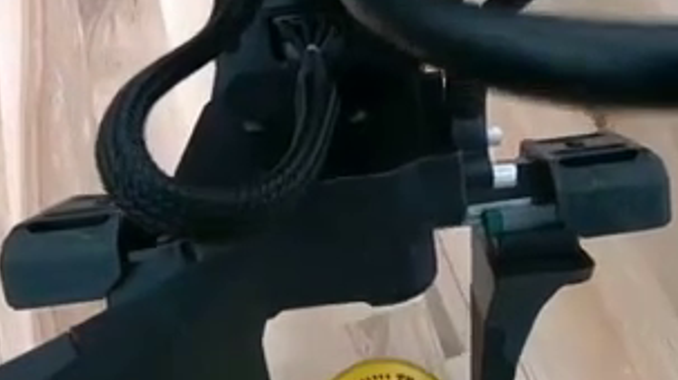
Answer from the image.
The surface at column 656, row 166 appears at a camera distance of 18.7 cm.
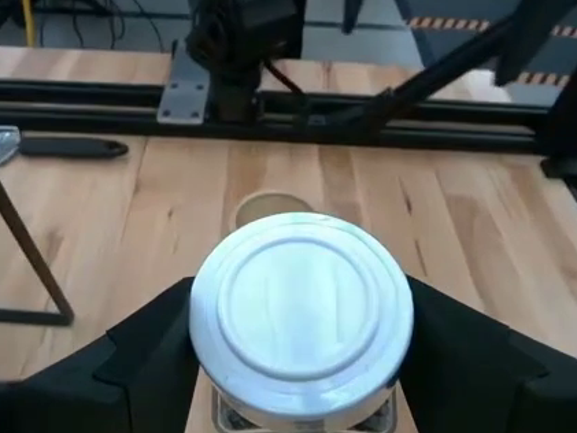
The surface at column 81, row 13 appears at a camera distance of 234.6 cm.
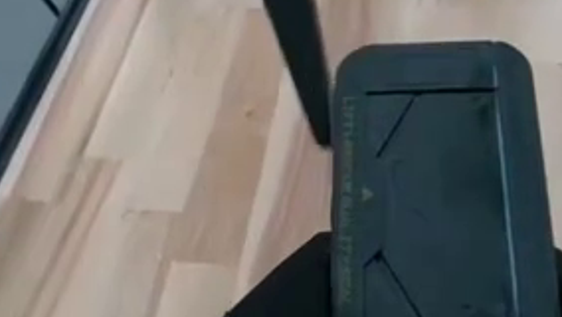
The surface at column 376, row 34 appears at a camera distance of 49.7 cm.
